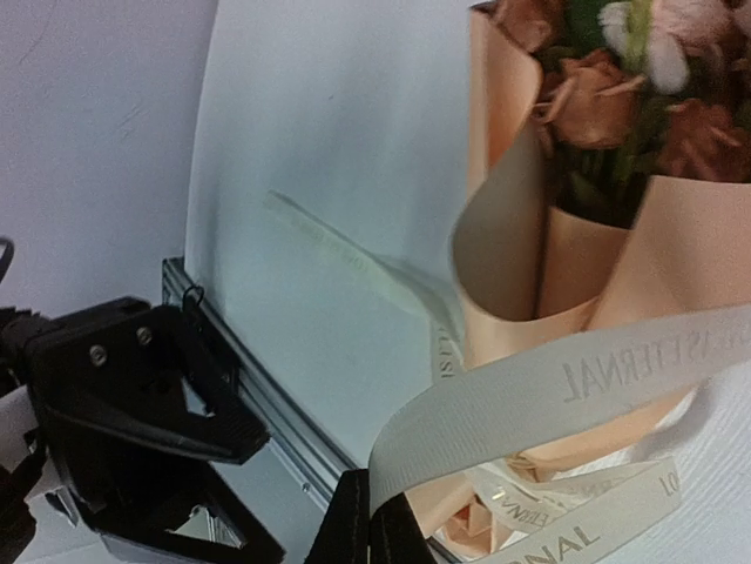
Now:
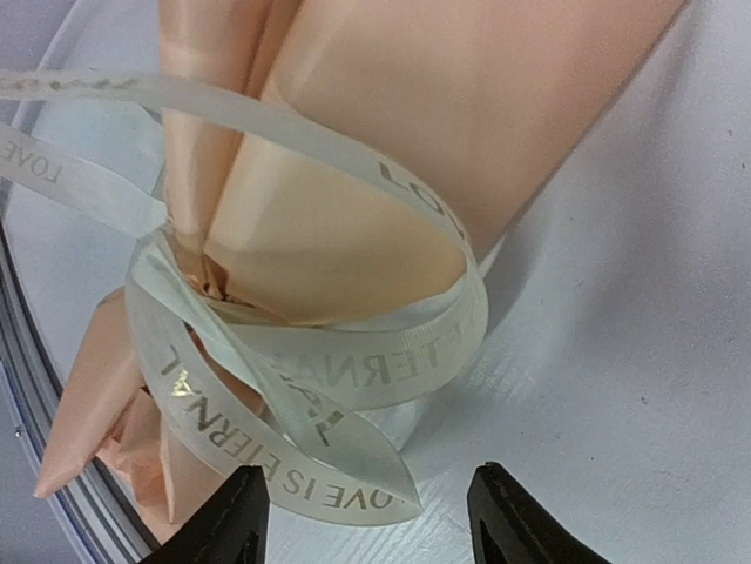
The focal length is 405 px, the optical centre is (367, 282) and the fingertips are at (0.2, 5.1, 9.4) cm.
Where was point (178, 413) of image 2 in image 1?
[503, 513]
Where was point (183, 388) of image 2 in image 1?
[506, 504]
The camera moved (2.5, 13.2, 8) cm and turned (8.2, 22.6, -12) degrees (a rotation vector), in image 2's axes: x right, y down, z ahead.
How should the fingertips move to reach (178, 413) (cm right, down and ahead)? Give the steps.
Same point in image 1: (503, 513)
Lens distortion: too large to triangulate
Estimated depth: about 10.6 cm
Right of the camera: about -5.5 cm
Down from the camera: about 3.8 cm
From the fingertips = (right, down, depth) - fingertips = (-5.5, 3.8, 10.6) - (0.2, 5.1, 9.4) = (-5.7, -1.3, 1.2) cm
Between the fingers? no
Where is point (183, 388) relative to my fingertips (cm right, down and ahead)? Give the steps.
Same point in image 1: (506, 504)
Lens distortion: too large to triangulate
Estimated depth: about 10.6 cm
Right of the camera: about -5.3 cm
Down from the camera: about 3.0 cm
From the fingertips = (right, down, depth) - fingertips = (-5.3, 3.0, 10.6) - (0.2, 5.1, 9.4) = (-5.5, -2.1, 1.2) cm
Between the fingers? no
